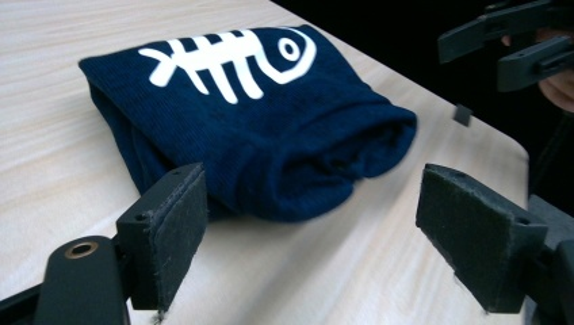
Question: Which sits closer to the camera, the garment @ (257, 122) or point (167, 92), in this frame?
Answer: point (167, 92)

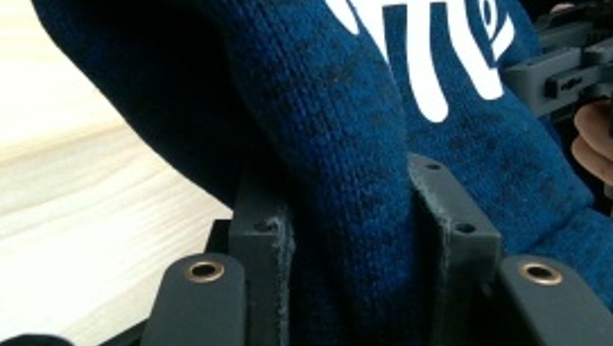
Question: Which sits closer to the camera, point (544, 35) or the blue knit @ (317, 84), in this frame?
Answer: the blue knit @ (317, 84)

